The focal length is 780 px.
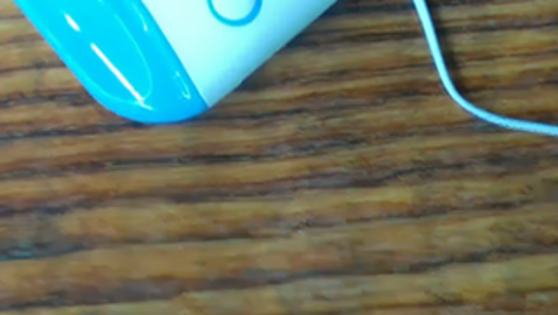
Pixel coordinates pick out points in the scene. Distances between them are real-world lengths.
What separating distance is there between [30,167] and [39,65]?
2.14 inches

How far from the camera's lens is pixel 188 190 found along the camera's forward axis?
416mm

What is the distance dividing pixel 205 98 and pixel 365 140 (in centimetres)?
8.4

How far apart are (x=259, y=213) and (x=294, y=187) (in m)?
0.023

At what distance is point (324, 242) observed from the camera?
1.330 ft

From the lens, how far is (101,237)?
1.383ft

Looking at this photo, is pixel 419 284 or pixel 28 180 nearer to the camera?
pixel 419 284

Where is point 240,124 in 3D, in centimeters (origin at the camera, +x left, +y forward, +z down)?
(2.0, 41.4, -1.7)

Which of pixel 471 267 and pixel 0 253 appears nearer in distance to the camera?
pixel 471 267

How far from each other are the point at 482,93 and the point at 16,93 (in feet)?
0.802

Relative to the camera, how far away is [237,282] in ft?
1.347

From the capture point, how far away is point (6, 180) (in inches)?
16.90

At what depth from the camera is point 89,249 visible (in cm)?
42.2

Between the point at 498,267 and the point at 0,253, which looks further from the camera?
the point at 0,253

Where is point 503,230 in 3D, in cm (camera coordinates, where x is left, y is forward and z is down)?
(-11.5, 39.3, 3.7)

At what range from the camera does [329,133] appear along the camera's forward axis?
0.407 m

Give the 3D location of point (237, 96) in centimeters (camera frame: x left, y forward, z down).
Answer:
(2.2, 41.5, -3.2)

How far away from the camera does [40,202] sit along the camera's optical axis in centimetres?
42.7

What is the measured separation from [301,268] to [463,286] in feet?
0.275

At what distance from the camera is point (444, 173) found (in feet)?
1.307

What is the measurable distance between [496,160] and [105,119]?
20.5 cm
